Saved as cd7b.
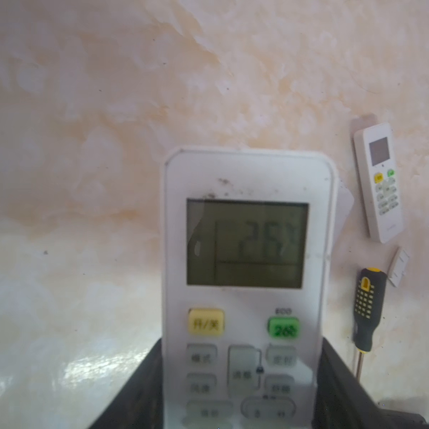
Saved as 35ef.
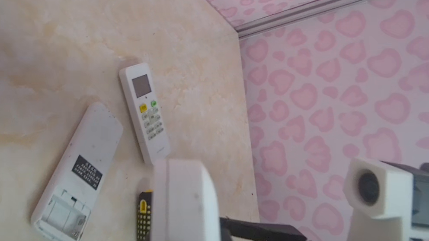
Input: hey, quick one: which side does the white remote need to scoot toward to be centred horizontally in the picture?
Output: right
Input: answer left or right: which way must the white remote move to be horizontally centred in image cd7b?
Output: left
